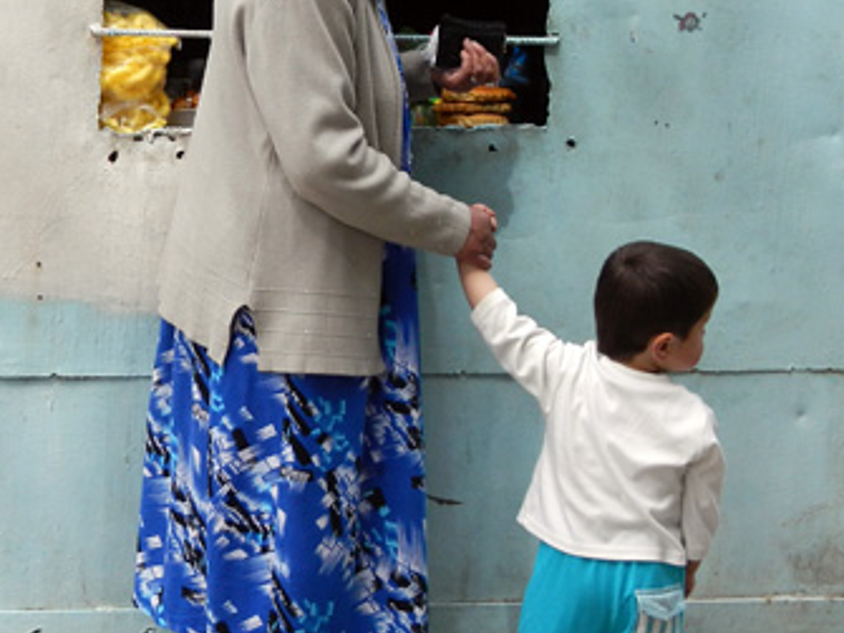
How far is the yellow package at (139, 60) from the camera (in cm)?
316.8
